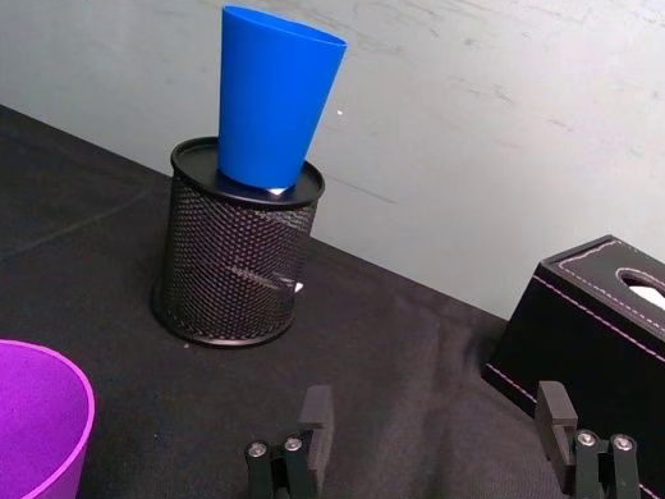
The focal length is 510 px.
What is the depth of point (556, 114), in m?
0.587
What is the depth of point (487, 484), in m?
0.264
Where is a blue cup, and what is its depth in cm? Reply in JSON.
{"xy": [274, 97], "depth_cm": 23.9}
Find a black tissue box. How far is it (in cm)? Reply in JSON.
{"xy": [655, 339], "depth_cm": 26.4}
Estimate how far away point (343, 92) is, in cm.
65.2
